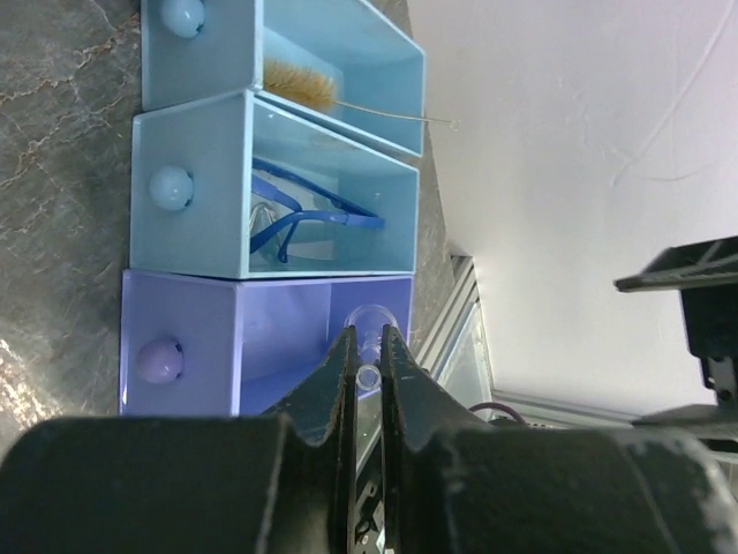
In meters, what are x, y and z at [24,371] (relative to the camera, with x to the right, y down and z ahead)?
(-0.141, 0.037, 0.180)

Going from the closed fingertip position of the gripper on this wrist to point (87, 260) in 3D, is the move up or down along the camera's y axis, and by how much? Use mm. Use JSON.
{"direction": "up", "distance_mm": 27}

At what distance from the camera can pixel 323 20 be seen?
0.266m

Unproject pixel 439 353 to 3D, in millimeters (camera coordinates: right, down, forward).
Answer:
(81, 94, 568)

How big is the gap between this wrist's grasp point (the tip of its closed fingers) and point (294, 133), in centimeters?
12.5

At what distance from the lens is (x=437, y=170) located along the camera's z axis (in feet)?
1.911

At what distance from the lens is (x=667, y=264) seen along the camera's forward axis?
8.78 inches

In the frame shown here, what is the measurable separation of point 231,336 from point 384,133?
0.675ft

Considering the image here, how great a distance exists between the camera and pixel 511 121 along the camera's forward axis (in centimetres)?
50.9

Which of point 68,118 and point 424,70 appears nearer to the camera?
point 68,118

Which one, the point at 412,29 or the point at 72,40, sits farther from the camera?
the point at 412,29

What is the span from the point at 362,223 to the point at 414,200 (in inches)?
1.68

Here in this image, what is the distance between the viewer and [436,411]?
80 millimetres

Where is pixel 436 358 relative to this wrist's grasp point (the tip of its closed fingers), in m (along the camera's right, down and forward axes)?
(0.077, 0.079, 0.408)

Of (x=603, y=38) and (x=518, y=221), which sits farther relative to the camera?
(x=518, y=221)

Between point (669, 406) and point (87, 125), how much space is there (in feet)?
2.482

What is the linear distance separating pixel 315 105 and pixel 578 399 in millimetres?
651

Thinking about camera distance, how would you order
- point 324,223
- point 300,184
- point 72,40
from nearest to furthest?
1. point 72,40
2. point 300,184
3. point 324,223

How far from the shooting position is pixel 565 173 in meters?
0.520

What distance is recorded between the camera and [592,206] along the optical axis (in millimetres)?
530

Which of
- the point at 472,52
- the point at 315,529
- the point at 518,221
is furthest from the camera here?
the point at 518,221

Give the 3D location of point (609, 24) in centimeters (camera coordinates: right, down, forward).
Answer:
(22.0, -23.8, 42.0)

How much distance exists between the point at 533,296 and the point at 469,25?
0.360 m

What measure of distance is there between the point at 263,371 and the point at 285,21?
8.47 inches

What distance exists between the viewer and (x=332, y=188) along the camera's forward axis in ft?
1.104

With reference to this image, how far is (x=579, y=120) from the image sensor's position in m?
0.480

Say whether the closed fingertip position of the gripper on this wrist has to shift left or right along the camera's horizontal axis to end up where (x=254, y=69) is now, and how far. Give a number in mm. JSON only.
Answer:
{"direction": "left", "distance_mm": 46}
